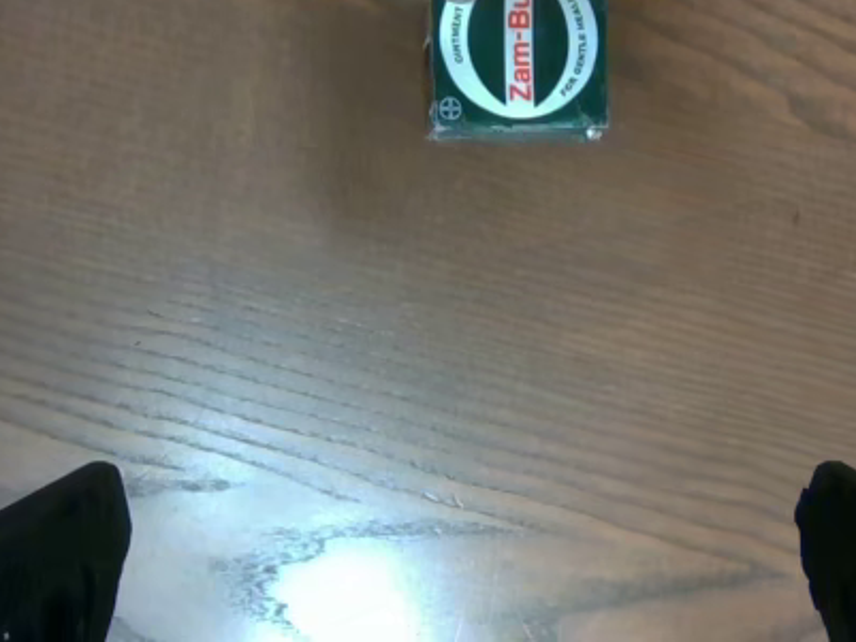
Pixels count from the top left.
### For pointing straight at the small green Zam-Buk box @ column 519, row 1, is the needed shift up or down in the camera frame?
up

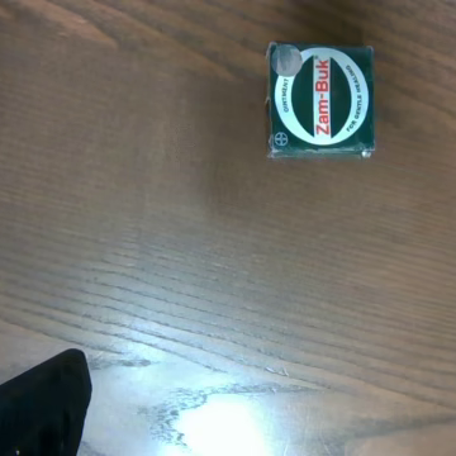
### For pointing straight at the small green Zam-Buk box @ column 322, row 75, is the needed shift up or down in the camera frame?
up

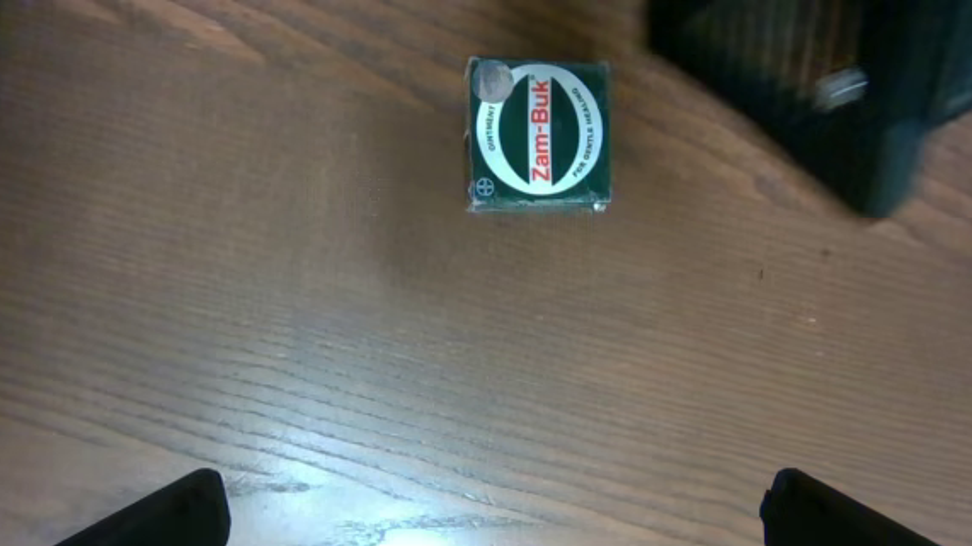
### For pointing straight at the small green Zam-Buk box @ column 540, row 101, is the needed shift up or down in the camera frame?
up

